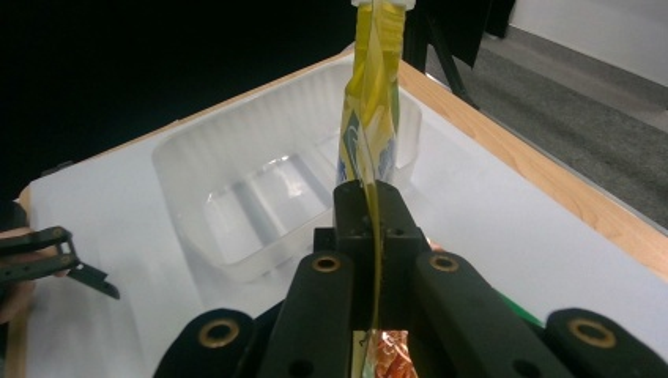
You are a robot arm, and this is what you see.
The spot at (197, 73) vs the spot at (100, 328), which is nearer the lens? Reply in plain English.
Going with the spot at (100, 328).

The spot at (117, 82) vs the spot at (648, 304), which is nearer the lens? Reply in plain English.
Going with the spot at (648, 304).

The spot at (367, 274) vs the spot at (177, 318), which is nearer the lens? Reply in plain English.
Going with the spot at (367, 274).

